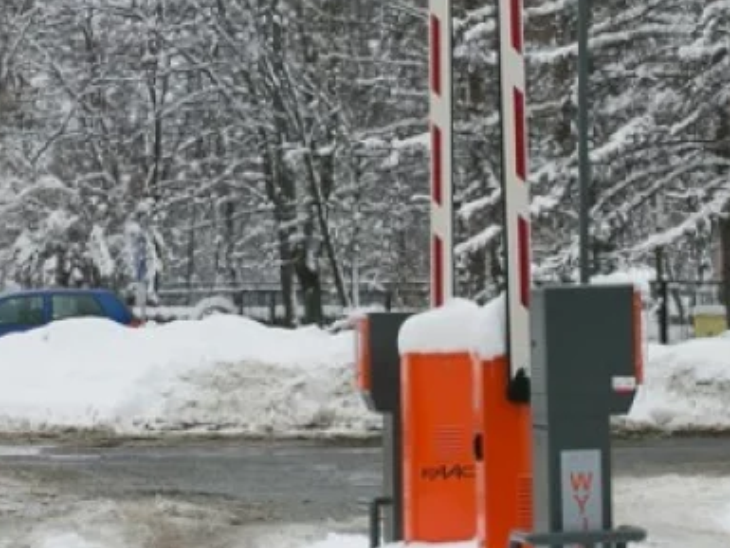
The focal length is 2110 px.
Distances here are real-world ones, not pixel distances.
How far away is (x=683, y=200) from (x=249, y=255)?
22122 millimetres

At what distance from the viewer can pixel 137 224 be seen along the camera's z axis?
47.7m

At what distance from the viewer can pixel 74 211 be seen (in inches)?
1927

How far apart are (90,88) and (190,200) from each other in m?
3.32

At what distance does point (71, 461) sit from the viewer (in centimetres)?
2113

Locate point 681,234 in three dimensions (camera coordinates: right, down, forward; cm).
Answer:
(482, -61, 3236)

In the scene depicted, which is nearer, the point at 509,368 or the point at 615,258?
the point at 509,368

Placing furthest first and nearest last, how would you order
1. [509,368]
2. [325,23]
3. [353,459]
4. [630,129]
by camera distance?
1. [325,23]
2. [630,129]
3. [353,459]
4. [509,368]

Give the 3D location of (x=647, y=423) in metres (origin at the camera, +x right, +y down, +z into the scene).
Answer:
(3.52, 1.86, 26.57)

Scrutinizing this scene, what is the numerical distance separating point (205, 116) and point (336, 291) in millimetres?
4897

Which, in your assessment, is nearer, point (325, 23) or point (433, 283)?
point (433, 283)

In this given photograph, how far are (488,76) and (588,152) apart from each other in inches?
236

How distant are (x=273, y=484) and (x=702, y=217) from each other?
49.3 feet

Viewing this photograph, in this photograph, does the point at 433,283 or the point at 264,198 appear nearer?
the point at 433,283

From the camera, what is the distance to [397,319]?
11.7 meters

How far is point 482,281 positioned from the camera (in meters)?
37.9

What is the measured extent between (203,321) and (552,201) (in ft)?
21.9

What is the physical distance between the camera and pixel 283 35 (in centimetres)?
4180

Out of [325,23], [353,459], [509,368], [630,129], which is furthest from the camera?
[325,23]

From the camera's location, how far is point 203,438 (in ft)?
80.6

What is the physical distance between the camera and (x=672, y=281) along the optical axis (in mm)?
36007

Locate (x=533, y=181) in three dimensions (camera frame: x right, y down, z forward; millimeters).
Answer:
(2804, -1548, 35185)

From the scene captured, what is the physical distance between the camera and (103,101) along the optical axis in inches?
1872
